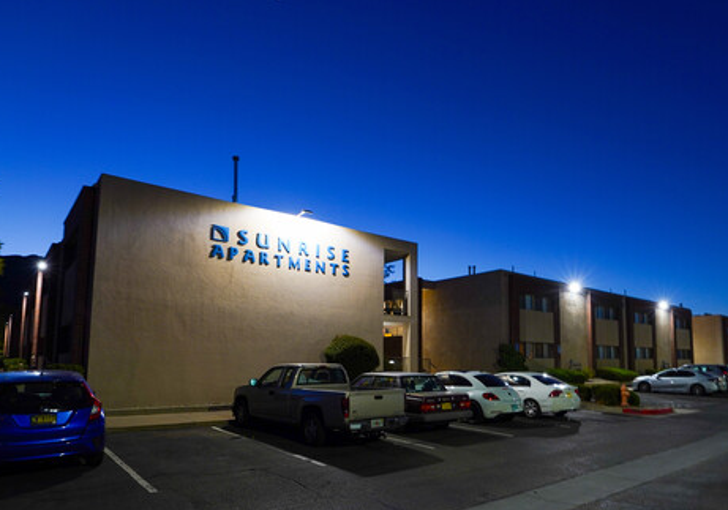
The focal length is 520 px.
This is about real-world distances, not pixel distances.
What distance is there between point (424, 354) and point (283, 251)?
2050 cm

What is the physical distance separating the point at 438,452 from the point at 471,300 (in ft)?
89.3

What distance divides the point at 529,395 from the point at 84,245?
15.7 metres

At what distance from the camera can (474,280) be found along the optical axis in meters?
37.3

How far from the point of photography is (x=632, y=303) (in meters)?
47.8

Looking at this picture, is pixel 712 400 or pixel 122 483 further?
pixel 712 400

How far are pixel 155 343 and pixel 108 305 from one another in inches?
76.2

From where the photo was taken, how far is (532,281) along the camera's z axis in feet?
123

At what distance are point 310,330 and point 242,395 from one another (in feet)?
26.2

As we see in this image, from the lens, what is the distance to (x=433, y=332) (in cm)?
3916

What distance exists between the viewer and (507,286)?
3537 cm

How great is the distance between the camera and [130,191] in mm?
18105

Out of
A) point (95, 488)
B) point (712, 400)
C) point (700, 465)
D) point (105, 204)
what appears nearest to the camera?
point (95, 488)

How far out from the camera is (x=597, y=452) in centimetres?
1077

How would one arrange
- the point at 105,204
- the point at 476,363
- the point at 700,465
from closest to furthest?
the point at 700,465 → the point at 105,204 → the point at 476,363

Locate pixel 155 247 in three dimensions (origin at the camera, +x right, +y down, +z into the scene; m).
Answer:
(-7.16, -0.23, 18.42)

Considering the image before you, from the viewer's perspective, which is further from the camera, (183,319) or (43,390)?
(183,319)

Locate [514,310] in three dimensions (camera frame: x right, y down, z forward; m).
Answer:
(10.34, 3.85, 35.24)

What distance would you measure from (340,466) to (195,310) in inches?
450

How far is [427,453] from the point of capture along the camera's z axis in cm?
1035

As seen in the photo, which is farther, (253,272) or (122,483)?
(253,272)

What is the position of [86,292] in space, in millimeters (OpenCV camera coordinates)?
(-9062, 1284, 17493)

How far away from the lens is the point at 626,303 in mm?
46810
